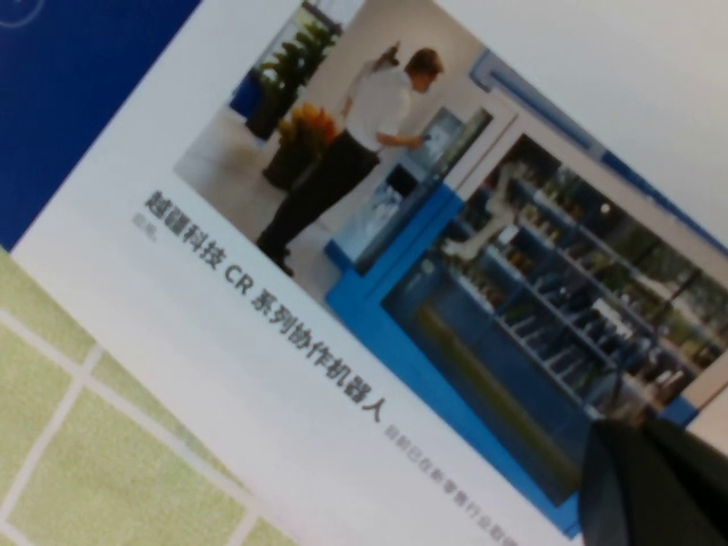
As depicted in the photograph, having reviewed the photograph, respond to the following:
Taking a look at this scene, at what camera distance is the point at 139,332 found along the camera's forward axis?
0.146 metres

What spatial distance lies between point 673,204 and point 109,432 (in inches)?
4.83

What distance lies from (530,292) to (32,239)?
10.7 centimetres

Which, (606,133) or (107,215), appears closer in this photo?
(606,133)

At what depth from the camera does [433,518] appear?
0.134m

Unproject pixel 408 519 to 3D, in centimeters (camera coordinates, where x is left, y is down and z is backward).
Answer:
(-1.0, 4.5, -13.5)

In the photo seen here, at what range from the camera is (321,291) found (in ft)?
0.452

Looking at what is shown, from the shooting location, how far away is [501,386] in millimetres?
131

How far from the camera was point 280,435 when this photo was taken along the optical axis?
14.0cm

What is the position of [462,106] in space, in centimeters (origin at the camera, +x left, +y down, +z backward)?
(-2.0, -3.6, -13.2)

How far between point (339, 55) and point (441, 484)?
0.285 feet

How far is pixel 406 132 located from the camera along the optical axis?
13.4 centimetres

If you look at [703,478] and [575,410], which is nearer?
[703,478]

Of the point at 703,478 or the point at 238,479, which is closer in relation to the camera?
the point at 703,478

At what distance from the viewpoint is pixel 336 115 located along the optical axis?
13.7cm

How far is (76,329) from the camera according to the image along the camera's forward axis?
15.1cm

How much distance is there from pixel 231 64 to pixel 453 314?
2.68 inches

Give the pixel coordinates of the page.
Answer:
[342, 284]
